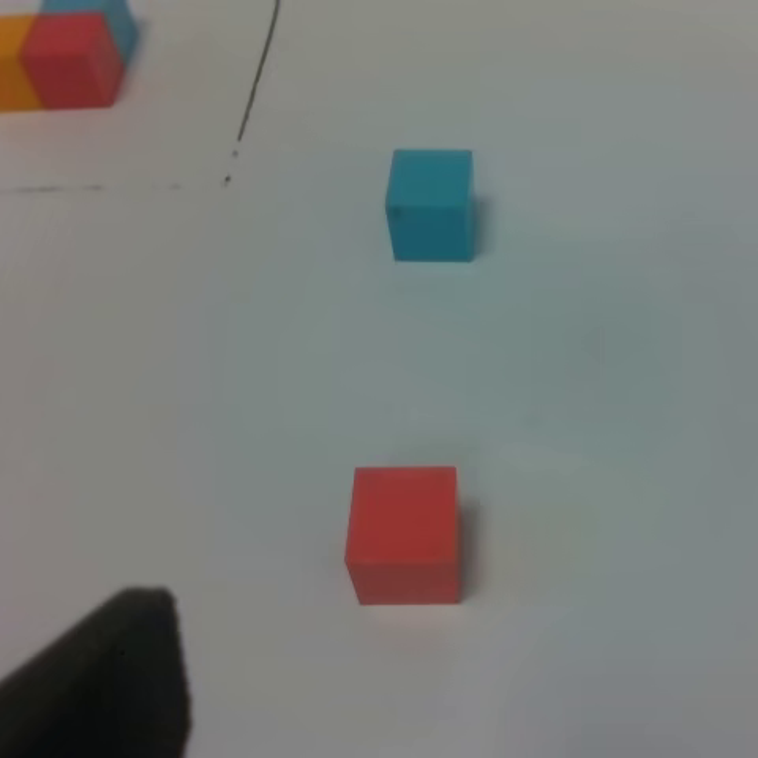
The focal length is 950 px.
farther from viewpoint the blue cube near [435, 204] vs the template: template
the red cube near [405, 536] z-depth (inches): 13.5
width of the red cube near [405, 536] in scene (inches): 1.6
